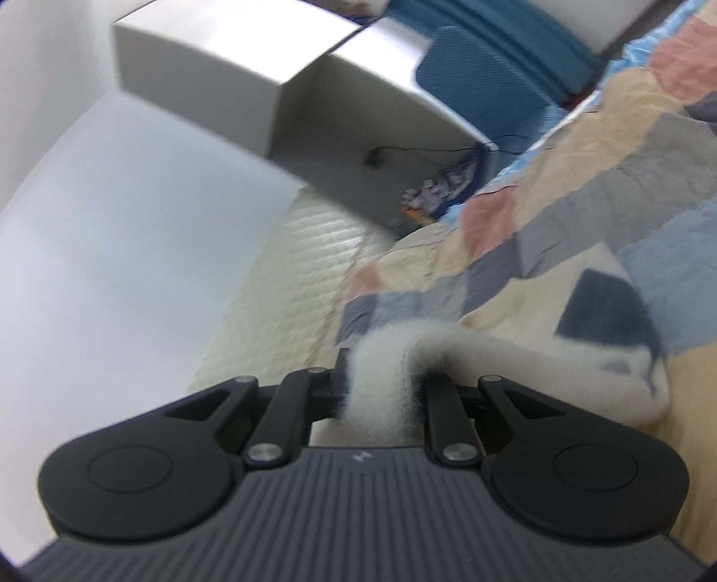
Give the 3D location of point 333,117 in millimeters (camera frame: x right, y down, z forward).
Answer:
(-156, -801, 1512)

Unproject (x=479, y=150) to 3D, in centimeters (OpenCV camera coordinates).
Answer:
(49.6, -55.2, 130.0)

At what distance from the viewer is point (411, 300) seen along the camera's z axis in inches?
36.17

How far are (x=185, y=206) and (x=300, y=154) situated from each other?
0.586 meters

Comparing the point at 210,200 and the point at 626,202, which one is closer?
the point at 626,202

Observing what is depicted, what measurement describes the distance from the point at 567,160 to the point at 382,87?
1038 mm

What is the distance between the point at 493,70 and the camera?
40.45 inches

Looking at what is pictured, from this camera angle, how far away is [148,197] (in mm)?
1239

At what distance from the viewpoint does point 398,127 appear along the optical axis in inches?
56.60

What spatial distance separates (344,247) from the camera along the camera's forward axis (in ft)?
4.461

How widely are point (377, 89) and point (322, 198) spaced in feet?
1.825

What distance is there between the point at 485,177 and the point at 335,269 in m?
0.698

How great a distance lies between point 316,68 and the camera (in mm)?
1235

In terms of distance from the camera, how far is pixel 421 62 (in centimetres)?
114.9

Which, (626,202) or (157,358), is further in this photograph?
(157,358)

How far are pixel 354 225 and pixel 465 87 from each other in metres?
0.764

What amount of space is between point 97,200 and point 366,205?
130.0 centimetres

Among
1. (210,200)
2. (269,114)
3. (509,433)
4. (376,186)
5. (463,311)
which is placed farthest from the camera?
(376,186)

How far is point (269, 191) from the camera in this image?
145.7 centimetres

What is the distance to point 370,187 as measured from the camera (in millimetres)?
1559

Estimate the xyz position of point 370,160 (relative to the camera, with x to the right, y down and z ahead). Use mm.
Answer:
(30, -592, 1589)

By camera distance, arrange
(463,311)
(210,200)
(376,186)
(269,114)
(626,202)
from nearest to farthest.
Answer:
(626,202), (463,311), (269,114), (210,200), (376,186)
